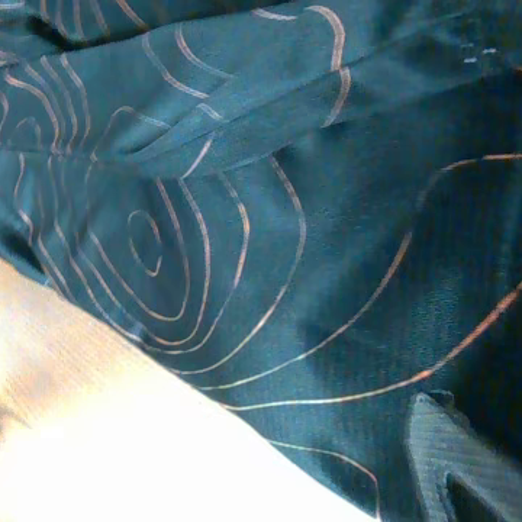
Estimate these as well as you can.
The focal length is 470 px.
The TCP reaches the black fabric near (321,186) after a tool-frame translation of 3 centimetres to the right, 4 centimetres up and 4 centimetres forward.
